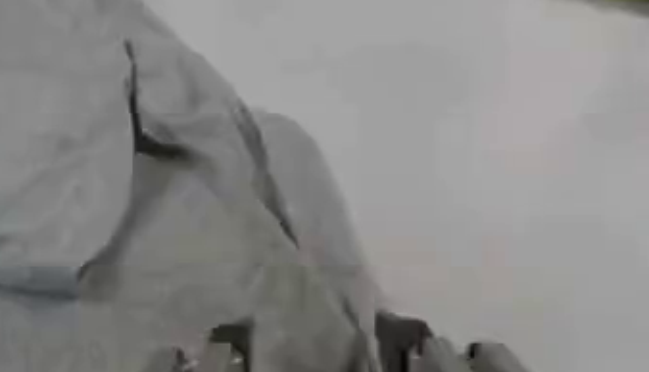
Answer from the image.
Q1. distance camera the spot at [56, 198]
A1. About 318 mm

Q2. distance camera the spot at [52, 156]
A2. About 346 mm

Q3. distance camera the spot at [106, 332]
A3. About 258 mm

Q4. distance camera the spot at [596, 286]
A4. About 332 mm

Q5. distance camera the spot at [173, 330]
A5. About 264 mm

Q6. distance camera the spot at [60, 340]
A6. About 250 mm

